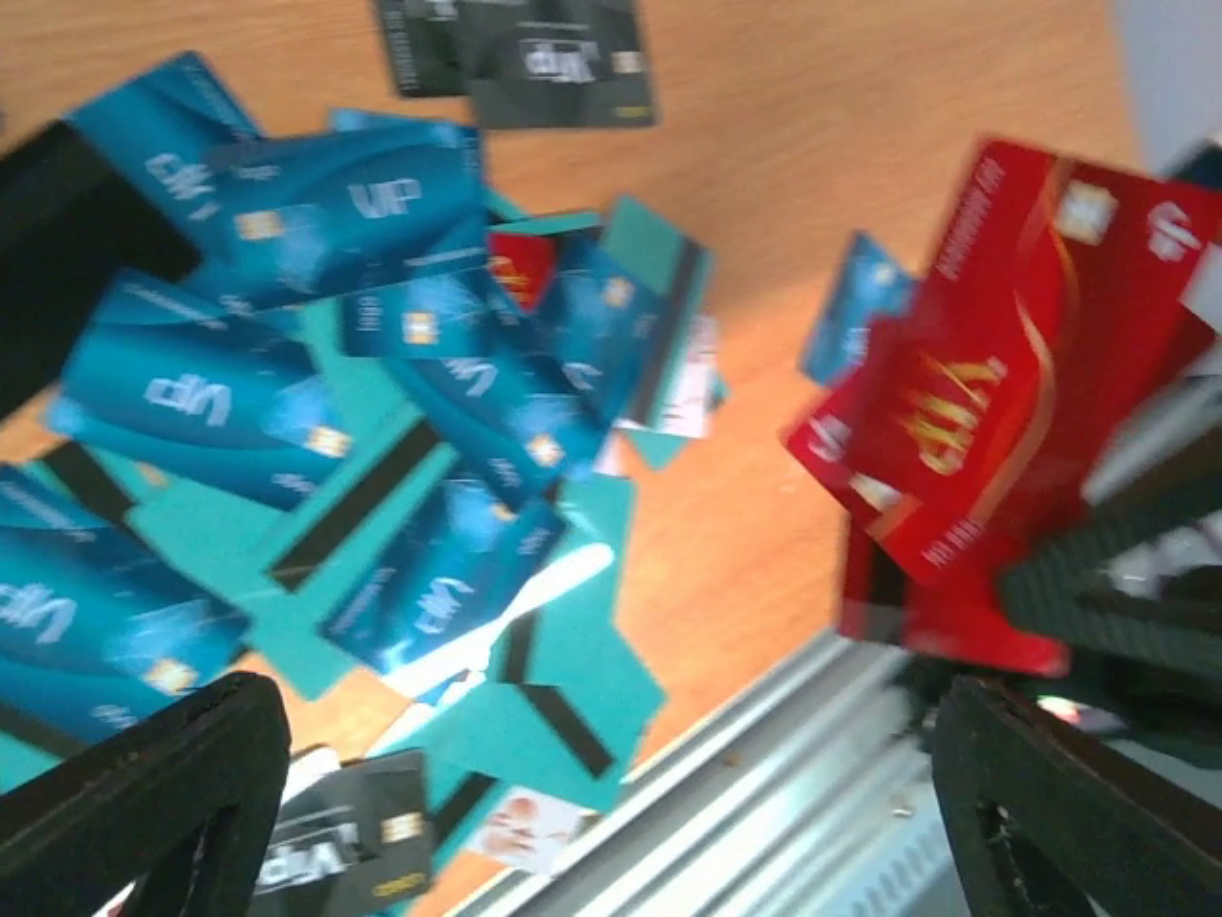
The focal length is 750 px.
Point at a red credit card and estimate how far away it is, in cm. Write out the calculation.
Location: (524, 258)
Edges: (517, 302), (524, 235)
Size in pixels = √((524 - 517)² + (302 - 235)²) = 67 px
Physical size ≈ 2.6 cm
Depth = focal length × physical size / size in pixels = 750 × 2.6 / 67 = 29.1 cm
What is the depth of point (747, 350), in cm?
34.6
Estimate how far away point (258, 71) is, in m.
0.24
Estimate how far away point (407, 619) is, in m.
0.27
